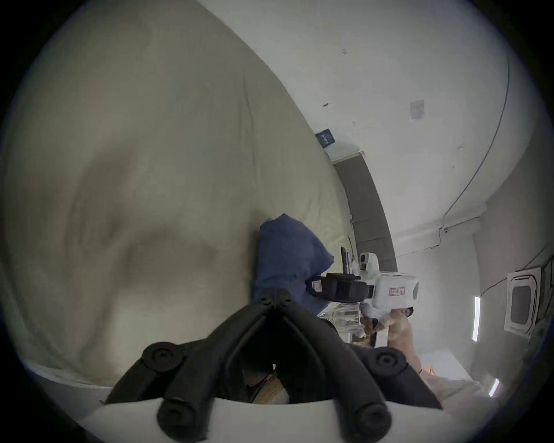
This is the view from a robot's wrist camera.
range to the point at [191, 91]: 16 centimeters.
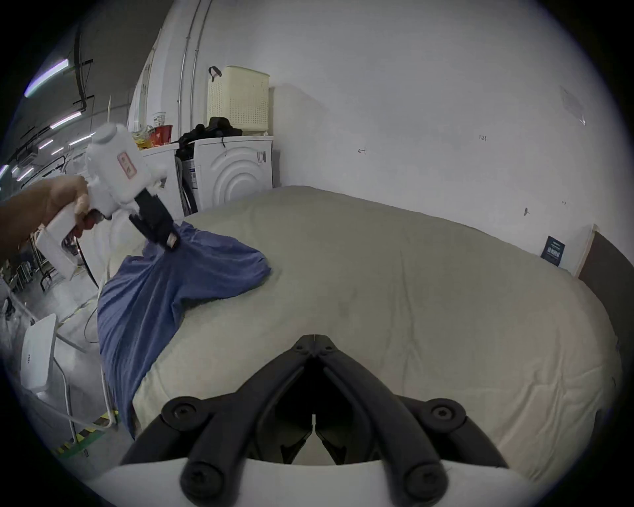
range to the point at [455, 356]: 20 centimeters.
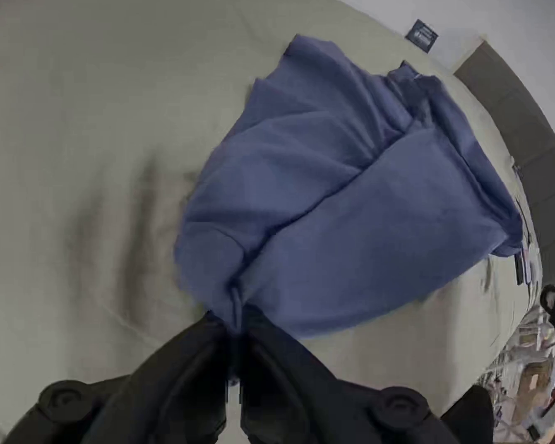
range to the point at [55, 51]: 12 centimeters.
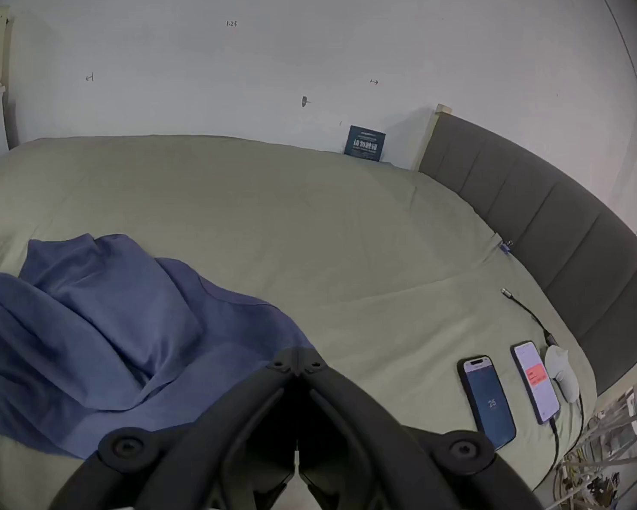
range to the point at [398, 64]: 80 centimeters.
